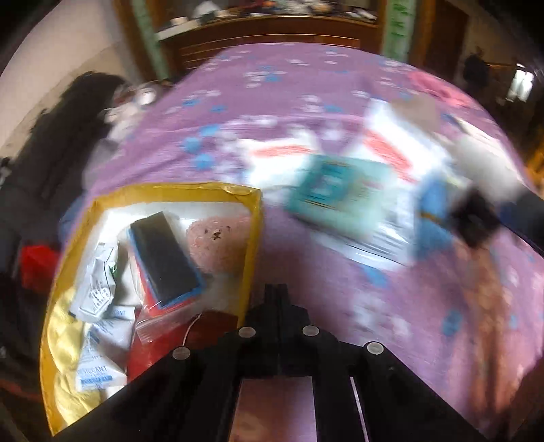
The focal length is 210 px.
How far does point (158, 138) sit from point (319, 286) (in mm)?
256

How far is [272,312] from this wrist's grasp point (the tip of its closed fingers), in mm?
37

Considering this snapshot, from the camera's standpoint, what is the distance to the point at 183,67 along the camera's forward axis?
0.892 metres

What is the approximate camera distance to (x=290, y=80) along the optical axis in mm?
282

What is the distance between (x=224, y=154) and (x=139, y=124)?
0.195m

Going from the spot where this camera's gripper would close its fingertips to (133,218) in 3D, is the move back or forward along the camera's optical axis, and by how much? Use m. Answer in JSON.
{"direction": "forward", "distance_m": 0.025}

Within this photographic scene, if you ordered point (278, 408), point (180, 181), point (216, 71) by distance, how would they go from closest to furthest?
1. point (278, 408)
2. point (180, 181)
3. point (216, 71)

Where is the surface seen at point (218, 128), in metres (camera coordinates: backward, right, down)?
(-0.189, -0.052, -0.108)

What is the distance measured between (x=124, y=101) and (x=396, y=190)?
113.8 centimetres

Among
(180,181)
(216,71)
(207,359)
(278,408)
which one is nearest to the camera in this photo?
(207,359)

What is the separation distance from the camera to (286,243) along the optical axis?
0.155 meters

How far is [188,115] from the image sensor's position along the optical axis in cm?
24.7

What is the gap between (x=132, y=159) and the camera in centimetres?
21.0

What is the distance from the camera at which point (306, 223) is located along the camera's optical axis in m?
0.161

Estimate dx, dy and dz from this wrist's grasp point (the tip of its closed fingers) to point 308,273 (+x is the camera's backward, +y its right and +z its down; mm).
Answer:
(-14, 29, -7)

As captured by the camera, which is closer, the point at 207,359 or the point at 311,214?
the point at 207,359

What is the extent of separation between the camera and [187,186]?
0.441ft

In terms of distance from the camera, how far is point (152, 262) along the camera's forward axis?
0.118m

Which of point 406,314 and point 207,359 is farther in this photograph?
point 406,314

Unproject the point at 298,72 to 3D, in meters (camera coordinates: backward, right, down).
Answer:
(-0.296, 0.054, -0.295)

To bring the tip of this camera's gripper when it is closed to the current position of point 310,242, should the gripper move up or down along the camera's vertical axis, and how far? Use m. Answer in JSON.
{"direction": "up", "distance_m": 0.028}

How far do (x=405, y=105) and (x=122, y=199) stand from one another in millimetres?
251

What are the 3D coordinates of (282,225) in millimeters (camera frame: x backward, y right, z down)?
(-163, 11, -6)

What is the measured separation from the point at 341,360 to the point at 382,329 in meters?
0.085

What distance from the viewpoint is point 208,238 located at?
124mm

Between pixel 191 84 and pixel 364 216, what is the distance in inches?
15.39
